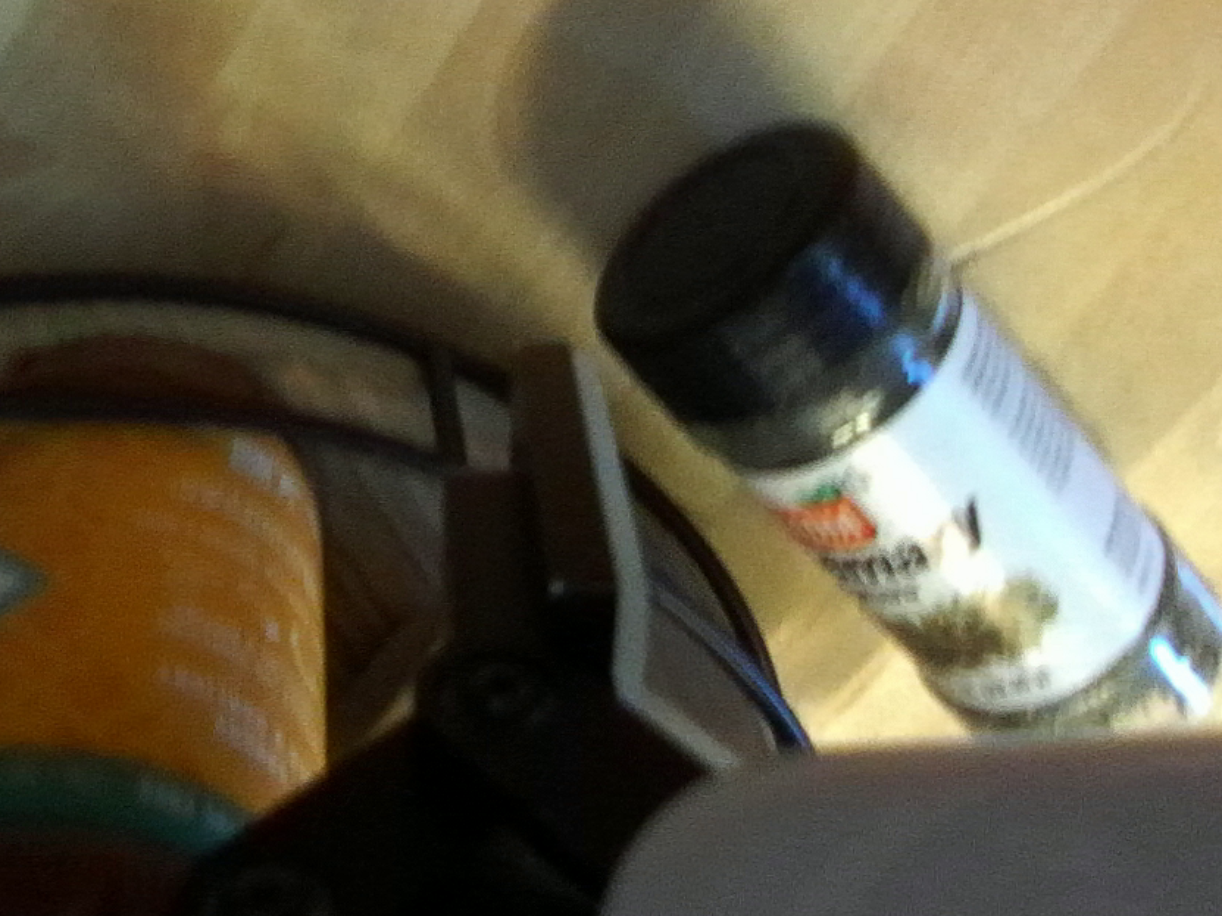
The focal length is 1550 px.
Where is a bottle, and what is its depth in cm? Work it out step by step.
Position in the image: (787, 316)
Edges: (815, 553), (1030, 369)
Span in the image = √((1030 − 815)² + (553 − 369)²) = 283 px
Physical span ≈ 4.0 cm
Depth = focal length × physical span / span in the image = 1550 × 4.0 / 283 = 21.9 cm
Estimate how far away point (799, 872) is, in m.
0.075
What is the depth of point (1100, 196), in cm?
24.6
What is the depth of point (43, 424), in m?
0.197
